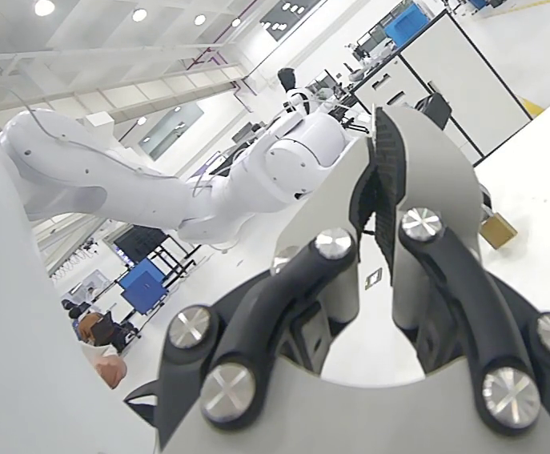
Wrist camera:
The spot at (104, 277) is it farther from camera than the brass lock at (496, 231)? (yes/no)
yes
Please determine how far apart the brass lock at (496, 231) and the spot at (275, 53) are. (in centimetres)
About 564.3 cm.
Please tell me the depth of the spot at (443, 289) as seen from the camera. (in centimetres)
Around 7.4 cm.
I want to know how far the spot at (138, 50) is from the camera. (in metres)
It's roughly 5.279 m from the lens.
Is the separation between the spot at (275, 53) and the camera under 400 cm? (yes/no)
no
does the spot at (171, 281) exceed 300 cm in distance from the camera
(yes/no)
yes
